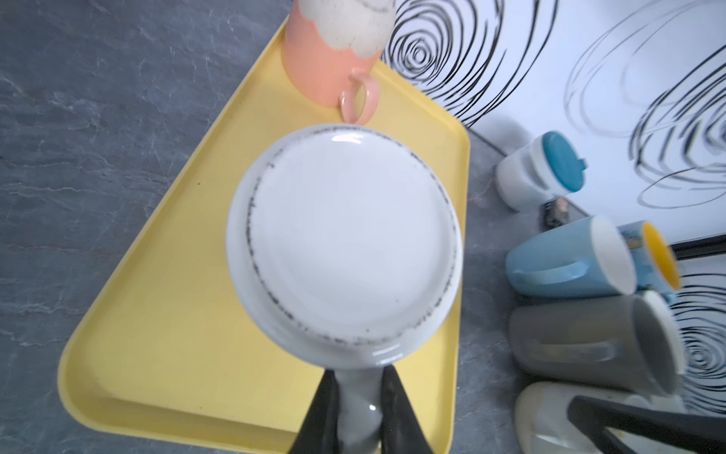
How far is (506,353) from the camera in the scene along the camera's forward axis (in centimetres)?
29.8

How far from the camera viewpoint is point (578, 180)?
0.341 meters

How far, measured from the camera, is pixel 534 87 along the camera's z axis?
37.8cm

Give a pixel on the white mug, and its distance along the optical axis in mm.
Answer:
[345, 243], 79 mm

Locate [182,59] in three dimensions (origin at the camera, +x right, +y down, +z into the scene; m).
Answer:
(-0.152, -0.137, 0.216)

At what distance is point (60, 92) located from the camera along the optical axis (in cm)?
17.1

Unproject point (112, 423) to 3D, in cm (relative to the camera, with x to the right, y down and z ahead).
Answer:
(-12.8, 9.2, 13.0)

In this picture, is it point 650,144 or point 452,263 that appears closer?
point 452,263

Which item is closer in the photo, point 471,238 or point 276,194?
point 276,194

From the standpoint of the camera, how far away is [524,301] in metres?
0.339

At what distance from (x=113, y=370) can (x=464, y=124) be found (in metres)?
0.505

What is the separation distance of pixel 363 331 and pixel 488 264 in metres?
0.307

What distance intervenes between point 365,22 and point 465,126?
303mm

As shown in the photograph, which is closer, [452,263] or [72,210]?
[452,263]

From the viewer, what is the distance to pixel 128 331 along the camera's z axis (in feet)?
0.492

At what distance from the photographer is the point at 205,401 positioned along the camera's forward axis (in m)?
0.158

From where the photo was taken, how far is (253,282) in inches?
2.70

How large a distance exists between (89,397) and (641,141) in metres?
0.697
